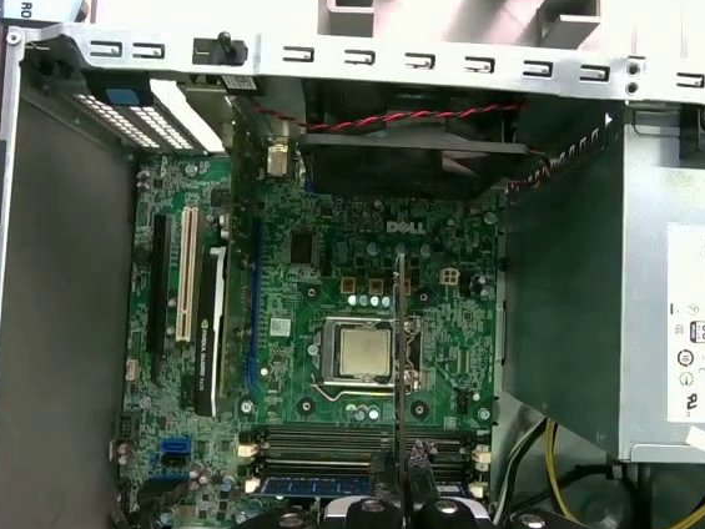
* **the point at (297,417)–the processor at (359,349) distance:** 2.4in
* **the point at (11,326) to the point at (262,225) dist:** 6.0in
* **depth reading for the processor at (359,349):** 12.7in
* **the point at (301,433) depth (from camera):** 12.7in
